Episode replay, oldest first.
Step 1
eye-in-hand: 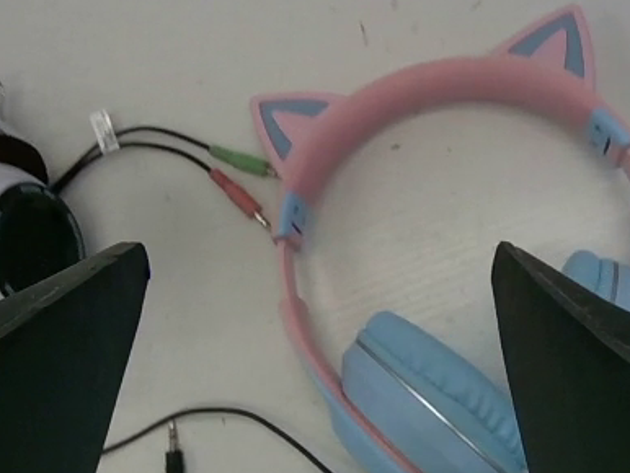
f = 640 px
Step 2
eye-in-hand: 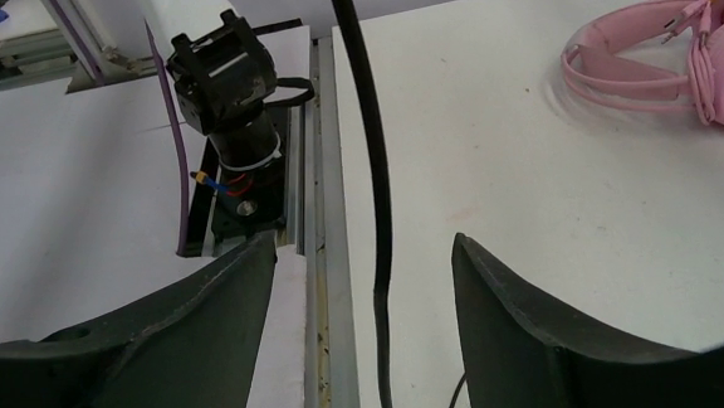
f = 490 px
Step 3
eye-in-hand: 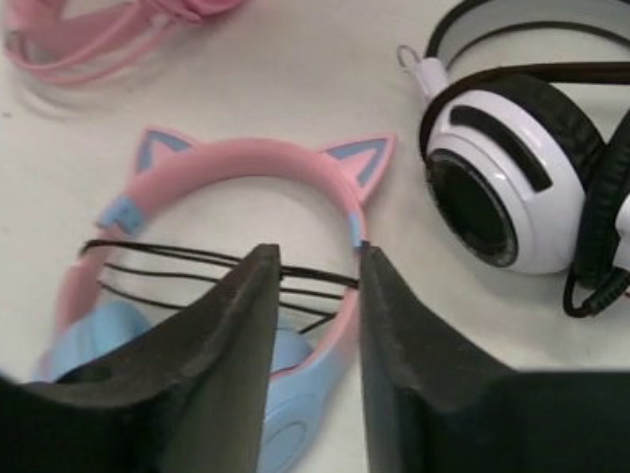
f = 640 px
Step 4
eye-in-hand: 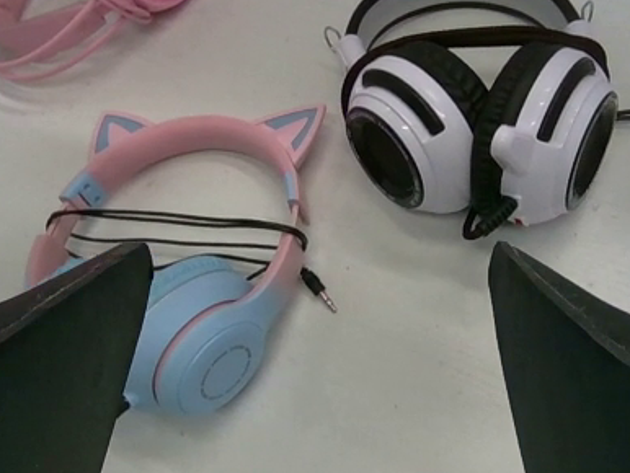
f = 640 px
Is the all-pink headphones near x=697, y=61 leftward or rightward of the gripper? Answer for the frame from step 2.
Right.
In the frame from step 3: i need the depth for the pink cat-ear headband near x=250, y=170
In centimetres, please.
Approx. 40.8 cm.
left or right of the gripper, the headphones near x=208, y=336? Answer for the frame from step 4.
Left.
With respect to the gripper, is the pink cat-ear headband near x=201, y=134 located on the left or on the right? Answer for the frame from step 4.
Left.
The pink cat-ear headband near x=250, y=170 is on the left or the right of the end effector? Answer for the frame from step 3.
Left.
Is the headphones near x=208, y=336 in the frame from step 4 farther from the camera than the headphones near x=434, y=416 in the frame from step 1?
Yes.
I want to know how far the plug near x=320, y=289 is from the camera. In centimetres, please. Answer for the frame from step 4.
Approx. 38.6 cm.
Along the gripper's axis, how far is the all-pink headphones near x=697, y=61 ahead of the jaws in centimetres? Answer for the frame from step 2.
Approx. 25.6 cm.
